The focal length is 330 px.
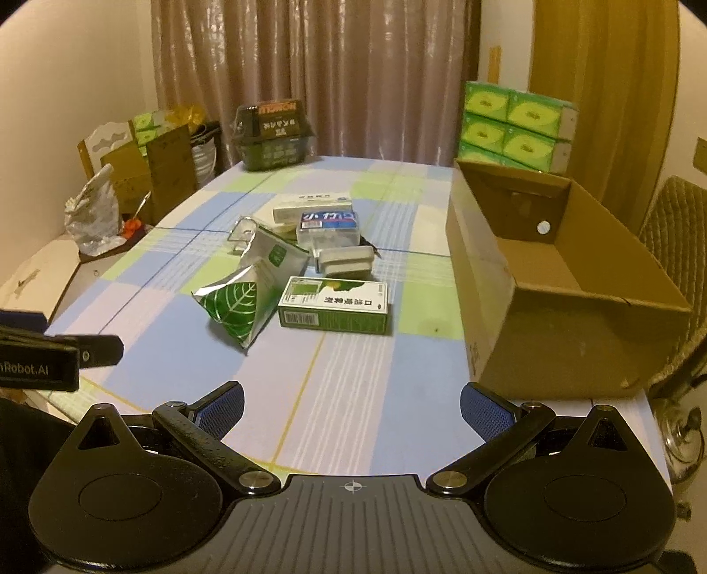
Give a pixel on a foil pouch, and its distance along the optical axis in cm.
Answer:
(241,304), 34.2 cm

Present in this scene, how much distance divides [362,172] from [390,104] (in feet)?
3.219

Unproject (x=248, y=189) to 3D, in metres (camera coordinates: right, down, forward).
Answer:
(-0.227, -0.258, 0.684)

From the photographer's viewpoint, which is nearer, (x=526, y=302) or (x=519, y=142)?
(x=526, y=302)

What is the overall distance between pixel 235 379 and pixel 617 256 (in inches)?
18.63

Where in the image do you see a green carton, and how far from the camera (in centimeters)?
[336,304], 34.6 centimeters

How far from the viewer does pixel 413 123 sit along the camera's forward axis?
1465 mm

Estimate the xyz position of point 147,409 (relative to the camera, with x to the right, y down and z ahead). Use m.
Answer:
(-0.199, 0.102, 0.270)

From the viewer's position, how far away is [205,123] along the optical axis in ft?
4.800

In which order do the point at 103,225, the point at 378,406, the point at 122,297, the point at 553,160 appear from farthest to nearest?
the point at 103,225 > the point at 553,160 > the point at 122,297 > the point at 378,406

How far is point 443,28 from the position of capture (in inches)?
43.46

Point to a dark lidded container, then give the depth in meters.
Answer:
[271,134], 0.708 meters

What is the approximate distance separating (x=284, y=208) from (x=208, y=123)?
144.9 cm

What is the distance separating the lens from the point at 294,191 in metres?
0.665

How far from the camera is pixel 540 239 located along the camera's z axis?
50.8 centimetres

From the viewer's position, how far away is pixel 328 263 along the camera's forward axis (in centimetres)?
37.8

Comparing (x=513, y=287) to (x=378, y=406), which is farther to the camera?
(x=378, y=406)

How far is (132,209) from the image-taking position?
113.4 cm

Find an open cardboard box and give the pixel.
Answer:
[552, 282]

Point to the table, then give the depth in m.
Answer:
[353, 397], 0.293 m

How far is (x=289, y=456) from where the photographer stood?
0.811 feet

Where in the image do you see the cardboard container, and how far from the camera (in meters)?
[552,304], 0.208 meters

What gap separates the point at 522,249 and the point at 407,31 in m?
1.384
